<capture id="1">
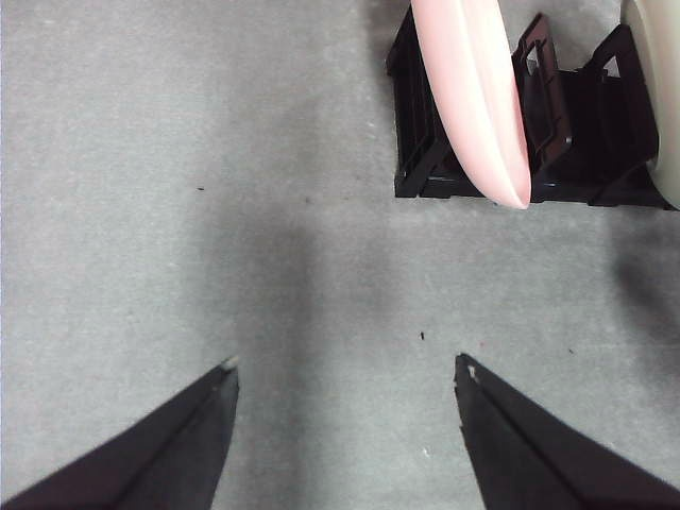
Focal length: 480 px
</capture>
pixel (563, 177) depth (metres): 0.361
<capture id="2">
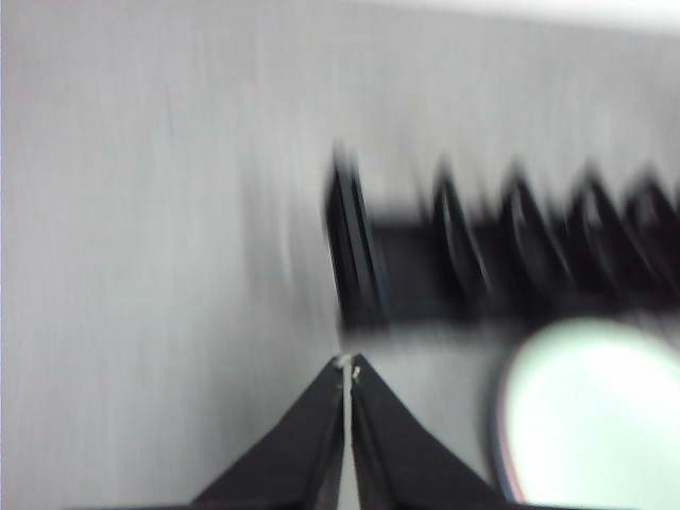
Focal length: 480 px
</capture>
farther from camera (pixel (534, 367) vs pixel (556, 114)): pixel (556, 114)
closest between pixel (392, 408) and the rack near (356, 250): pixel (392, 408)
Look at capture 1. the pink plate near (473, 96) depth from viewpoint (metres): 0.234
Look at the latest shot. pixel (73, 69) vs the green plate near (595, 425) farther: pixel (73, 69)
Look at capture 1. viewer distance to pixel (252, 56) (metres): 0.369
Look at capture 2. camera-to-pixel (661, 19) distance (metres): 0.749
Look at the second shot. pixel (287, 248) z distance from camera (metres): 0.413
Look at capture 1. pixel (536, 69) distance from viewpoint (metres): 0.382
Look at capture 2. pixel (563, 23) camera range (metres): 0.738
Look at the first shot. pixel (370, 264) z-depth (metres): 0.337
